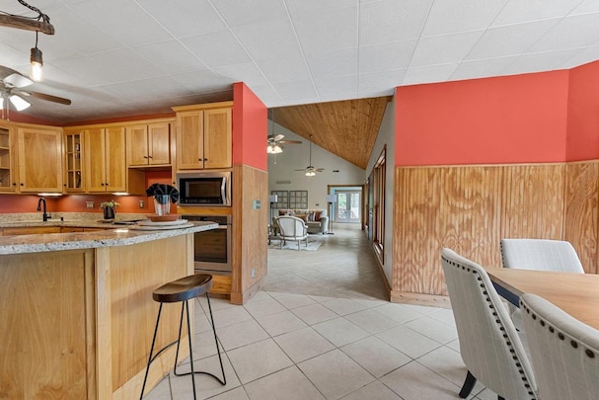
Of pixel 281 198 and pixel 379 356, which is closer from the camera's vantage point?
pixel 379 356

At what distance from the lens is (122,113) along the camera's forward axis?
3.77 m

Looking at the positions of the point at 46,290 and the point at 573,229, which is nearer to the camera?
the point at 46,290

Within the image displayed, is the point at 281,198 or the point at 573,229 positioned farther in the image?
the point at 281,198

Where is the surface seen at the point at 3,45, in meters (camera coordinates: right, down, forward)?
(-2.65, -1.37, 2.13)

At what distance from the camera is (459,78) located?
2.74m

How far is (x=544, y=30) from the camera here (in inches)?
77.8

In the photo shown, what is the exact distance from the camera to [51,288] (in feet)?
3.78

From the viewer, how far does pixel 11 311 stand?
109 centimetres

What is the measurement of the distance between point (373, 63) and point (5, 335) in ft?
10.6

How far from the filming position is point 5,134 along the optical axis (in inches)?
132

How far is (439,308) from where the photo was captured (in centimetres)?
271

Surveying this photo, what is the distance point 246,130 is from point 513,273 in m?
2.76

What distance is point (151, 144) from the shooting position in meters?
3.45

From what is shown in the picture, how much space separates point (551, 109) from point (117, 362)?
4325 millimetres

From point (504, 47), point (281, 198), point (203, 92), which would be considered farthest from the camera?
point (281, 198)

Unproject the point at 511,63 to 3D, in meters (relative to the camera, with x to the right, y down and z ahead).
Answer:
(2.13, -1.37, 2.45)

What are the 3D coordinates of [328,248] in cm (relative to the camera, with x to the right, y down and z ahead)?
(75, 128, 627)

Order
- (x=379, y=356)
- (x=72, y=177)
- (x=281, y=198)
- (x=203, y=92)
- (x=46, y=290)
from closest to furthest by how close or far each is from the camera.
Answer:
(x=46, y=290) → (x=379, y=356) → (x=203, y=92) → (x=72, y=177) → (x=281, y=198)

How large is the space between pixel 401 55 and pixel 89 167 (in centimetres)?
448

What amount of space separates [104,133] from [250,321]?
3526mm

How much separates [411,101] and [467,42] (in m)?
0.81

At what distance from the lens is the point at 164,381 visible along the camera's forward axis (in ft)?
5.12
